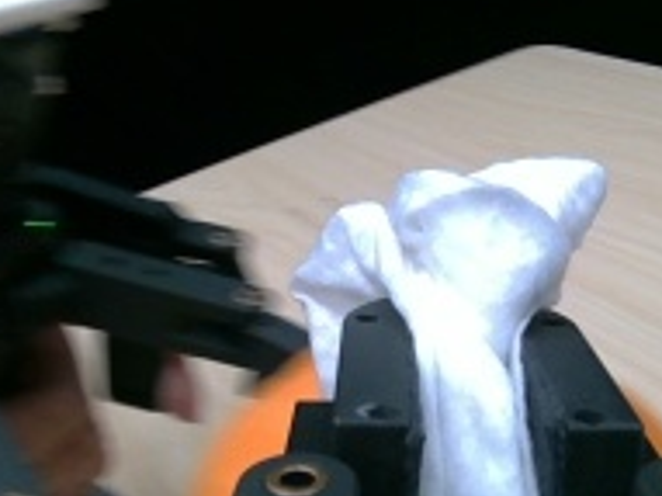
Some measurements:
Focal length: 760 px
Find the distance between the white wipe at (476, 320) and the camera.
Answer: ~3.7 inches
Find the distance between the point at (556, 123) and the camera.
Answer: ~21.3 inches
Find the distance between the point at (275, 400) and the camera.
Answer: ~6.8 inches
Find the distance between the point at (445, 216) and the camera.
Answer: ~4.3 inches
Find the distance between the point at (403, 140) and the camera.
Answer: ~22.1 inches
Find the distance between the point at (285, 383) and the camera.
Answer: ~6.7 inches
